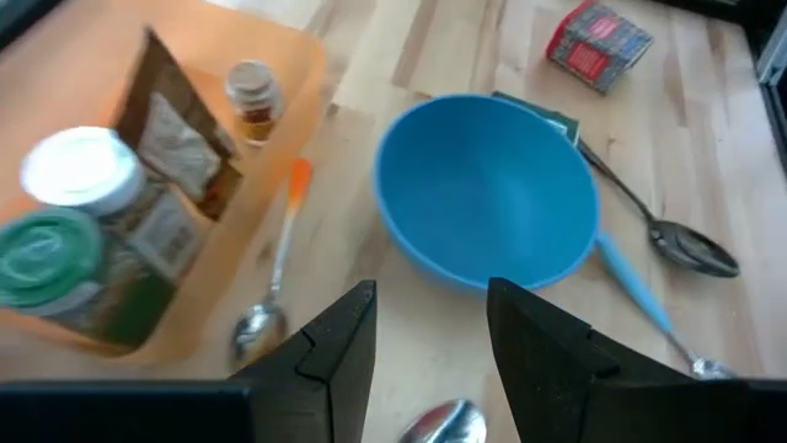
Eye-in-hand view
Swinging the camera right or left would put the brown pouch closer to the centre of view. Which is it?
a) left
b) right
a

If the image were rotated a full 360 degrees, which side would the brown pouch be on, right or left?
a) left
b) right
a

